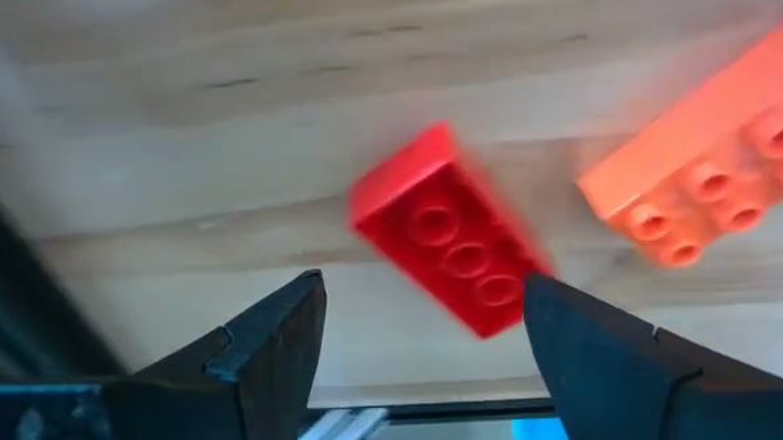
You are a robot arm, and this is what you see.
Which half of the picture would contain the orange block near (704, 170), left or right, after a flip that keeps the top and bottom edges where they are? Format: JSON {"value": "left"}
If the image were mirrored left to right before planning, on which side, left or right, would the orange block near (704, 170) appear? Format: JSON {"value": "left"}
